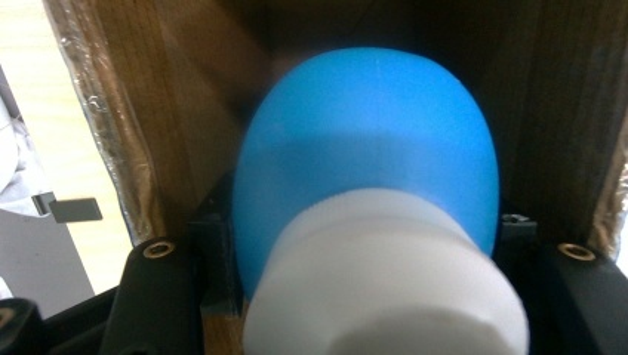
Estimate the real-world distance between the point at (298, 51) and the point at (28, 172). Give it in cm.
Best guess: 113 centimeters.
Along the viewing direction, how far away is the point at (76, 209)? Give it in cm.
Its depth is about 28 centimeters.
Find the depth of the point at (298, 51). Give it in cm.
Somewhere near 21 centimeters.
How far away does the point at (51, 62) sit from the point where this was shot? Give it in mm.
It's 240 millimeters away.
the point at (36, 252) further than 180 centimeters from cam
Nope.
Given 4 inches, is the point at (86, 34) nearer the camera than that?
Yep.
